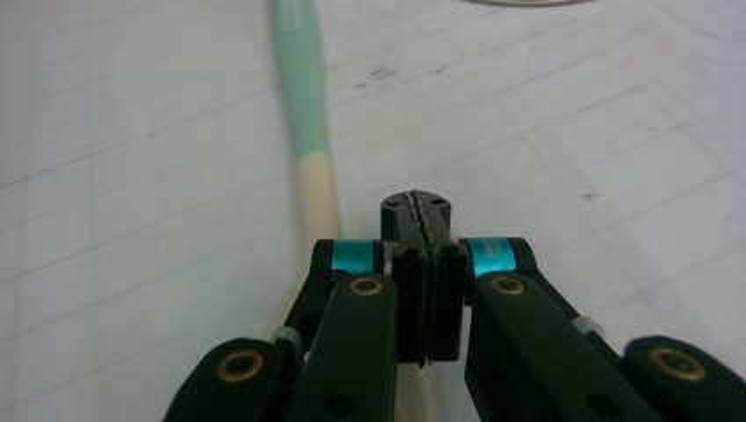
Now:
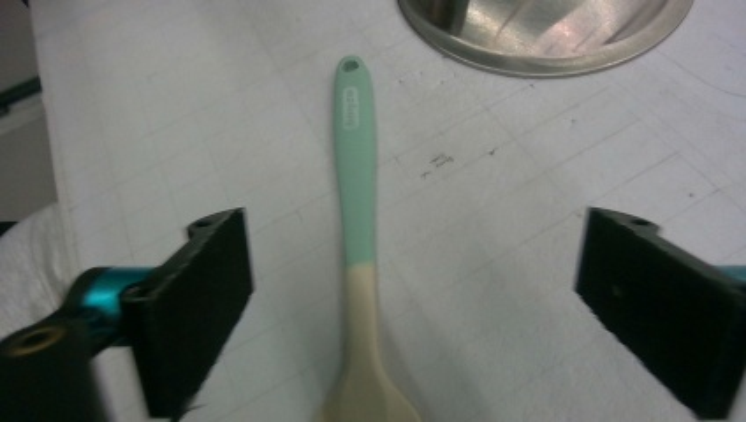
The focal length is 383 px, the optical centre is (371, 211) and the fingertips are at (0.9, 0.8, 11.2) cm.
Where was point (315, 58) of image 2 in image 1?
out of view
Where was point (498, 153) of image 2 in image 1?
[445, 73]
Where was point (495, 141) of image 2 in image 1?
[444, 61]
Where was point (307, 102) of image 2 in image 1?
[250, 11]
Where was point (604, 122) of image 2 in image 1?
[566, 51]
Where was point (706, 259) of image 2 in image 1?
[656, 193]
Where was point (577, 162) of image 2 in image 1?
[530, 87]
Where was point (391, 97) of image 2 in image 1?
[342, 11]
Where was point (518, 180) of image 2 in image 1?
[461, 99]
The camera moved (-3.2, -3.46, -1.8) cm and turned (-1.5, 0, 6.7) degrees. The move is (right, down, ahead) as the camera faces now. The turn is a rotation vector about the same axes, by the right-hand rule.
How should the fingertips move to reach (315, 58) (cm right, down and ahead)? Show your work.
In image 1: out of view, so can't triangulate
Depth ≈ 19.7 cm
Right of the camera = (x - centre x) · depth / focal length = (315 - 371) · 19.7 / 383 = -2.9 cm
Down from the camera = (y - centre y) · depth / focal length = (58 - 211) · 19.7 / 383 = -7.9 cm
From the fingertips = (right, down, depth) - fingertips = (-2.9, -7.9, 19.7) - (0.9, 0.8, 11.2) = (-3.8, -8.7, 8.5) cm
Between the fingers? no
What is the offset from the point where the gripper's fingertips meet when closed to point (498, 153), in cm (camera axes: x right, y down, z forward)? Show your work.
In image 1: (445, 73)
Lens distortion: small
Corrected for the turn = (445, 73) rotated by (1.5, 0, -6.7) degrees = (428, 54)
Disparity in y = 54 - 153 = -99 px
Pixels from centre = 54 - 211 = -157 px
Depth = (focal length · move down - pixels from centre · move ahead) / disparity = (383 · (-3.46) - (-157) · (-1.8)) / (-99) = (-1325.18 - 282.6) / (-99) = -1607.78 / (-99) = 16.2 cm
Right of the camera = (x - centre x) · depth / focal length = (498 - 371) · 16.2 / 383 = 5.4 cm
Down from the camera = (y - centre y) · depth / focal length = (153 - 211) · 16.2 / 383 = -2.5 cm
From the fingertips = (right, down, depth) - fingertips = (5.4, -2.5, 16.2) - (0.9, 0.8, 11.2) = (4.5, -3.3, 5.0) cm
Between the fingers? no
